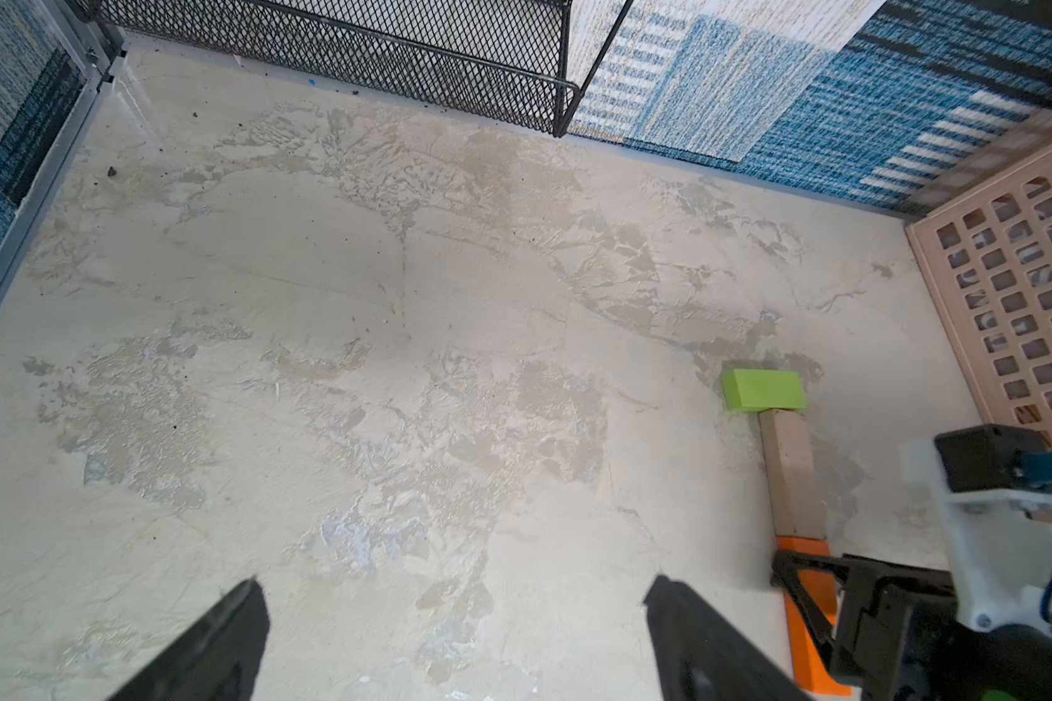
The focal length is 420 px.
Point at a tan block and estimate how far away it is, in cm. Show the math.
Position in the image: (801, 519)
Opposite edges: (768, 478), (813, 472)
Apparent size = √((813 - 768)² + (478 - 472)²) = 45 px
True size ≈ 3.5 cm
Distance from the camera = focal length · true size / apparent size = 420 · 3.5 / 45 = 32.7 cm
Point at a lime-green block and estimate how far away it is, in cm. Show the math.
Position in the image: (756, 389)
Opposite edges: (723, 390), (803, 390)
Apparent size = 803 - 723 = 80 px
True size ≈ 6.6 cm
Distance from the camera = focal length · true size / apparent size = 420 · 6.6 / 80 = 34.6 cm
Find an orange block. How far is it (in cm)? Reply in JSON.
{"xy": [801, 642], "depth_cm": 28.6}
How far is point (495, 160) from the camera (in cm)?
37.9
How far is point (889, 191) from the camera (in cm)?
45.1
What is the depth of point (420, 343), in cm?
31.1
